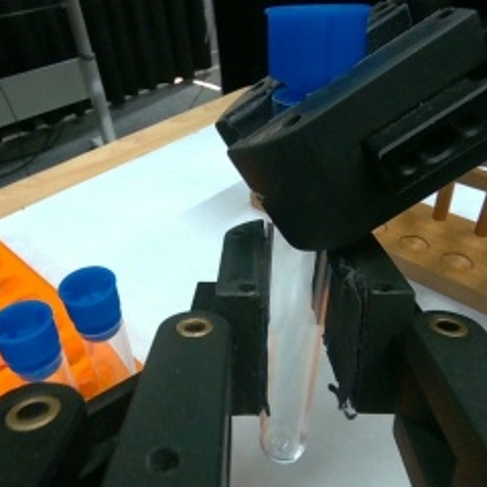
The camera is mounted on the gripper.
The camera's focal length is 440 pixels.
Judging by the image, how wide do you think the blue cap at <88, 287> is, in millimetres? approximately 14 millimetres
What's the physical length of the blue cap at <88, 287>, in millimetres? approximately 22 millimetres
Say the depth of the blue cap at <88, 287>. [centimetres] approximately 13.1 centimetres
